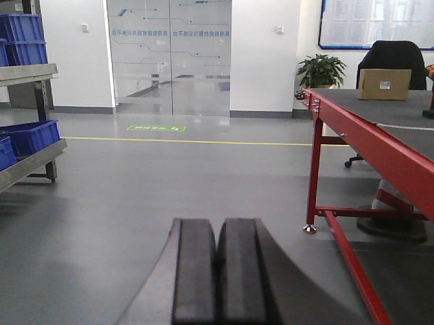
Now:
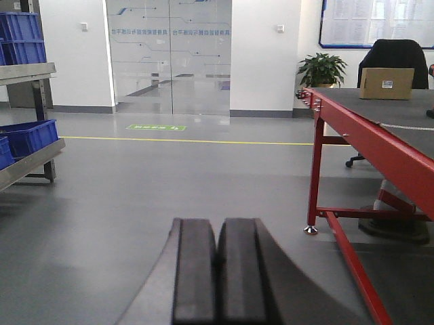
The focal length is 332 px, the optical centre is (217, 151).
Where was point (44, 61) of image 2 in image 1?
[46, 62]
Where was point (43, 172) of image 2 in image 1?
[44, 172]
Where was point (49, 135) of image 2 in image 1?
[51, 136]
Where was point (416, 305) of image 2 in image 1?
[414, 303]
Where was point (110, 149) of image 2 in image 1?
[111, 150]
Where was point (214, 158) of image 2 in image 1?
[214, 159]
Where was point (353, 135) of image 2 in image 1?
[351, 135]
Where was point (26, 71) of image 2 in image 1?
[28, 72]
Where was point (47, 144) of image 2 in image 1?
[48, 144]
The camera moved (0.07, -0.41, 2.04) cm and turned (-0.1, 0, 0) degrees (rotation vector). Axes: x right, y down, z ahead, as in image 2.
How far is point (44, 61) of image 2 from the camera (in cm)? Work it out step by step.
In image 1: (46, 62)
Lens distortion: small
With the camera's turn undone = (46, 62) rotated by (0.1, 0, 0) degrees = (46, 61)
Parallax in x = 46 - 44 = 2 px, too small to triangulate
Depth ≈ 220.8 cm
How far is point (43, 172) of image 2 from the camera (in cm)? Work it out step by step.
In image 1: (44, 172)
Lens distortion: small
With the camera's turn undone = (44, 172) rotated by (0.1, 0, 0) degrees = (44, 171)
Parallax in x = 44 - 43 = 1 px, too small to triangulate
Depth ≈ 267.0 cm
